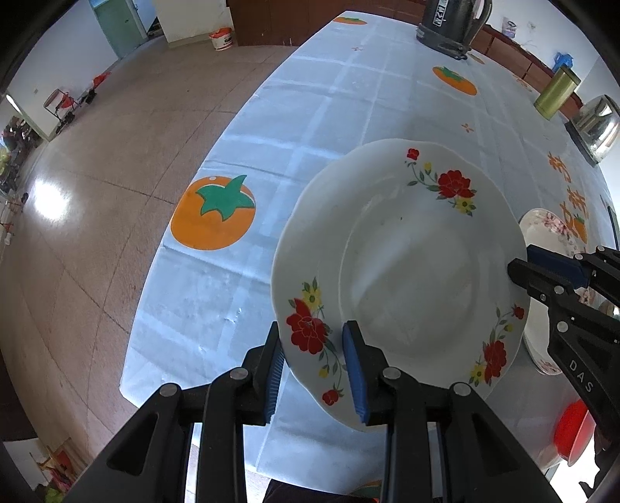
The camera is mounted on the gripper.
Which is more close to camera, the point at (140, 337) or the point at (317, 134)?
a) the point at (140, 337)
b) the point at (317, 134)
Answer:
a
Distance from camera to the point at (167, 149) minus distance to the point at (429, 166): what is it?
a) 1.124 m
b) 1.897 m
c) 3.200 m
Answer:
a
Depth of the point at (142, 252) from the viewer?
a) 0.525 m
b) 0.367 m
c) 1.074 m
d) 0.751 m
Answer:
c
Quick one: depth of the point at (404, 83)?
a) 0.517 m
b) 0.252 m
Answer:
b
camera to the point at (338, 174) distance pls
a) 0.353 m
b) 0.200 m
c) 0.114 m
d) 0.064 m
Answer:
c
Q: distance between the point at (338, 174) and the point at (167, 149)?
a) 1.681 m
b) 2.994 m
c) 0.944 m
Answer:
a
